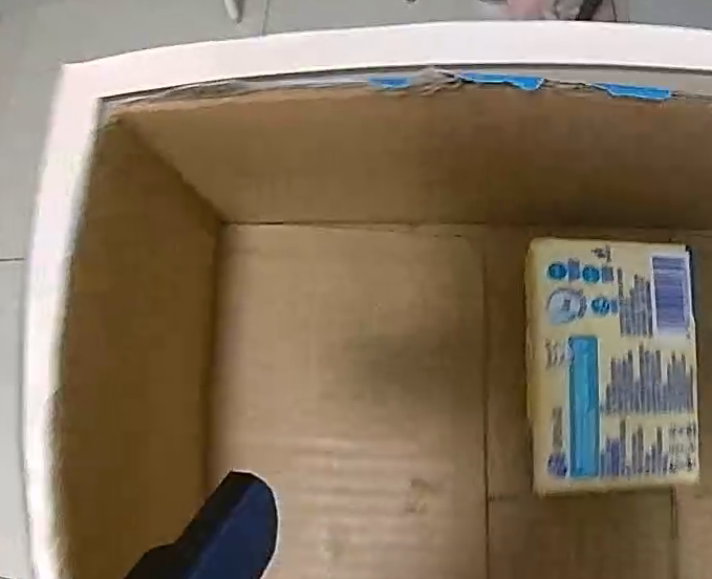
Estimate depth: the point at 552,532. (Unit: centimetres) The camera is 24.4 centimetres from the point at 552,532.
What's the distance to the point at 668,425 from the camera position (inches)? The camera is 8.1 inches from the point at 668,425.
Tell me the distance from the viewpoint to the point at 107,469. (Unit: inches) Maybe 7.5 inches.
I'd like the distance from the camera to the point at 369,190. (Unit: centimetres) I'd say 24.2 centimetres.
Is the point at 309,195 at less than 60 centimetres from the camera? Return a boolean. true
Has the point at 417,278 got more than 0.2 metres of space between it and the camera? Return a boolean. true
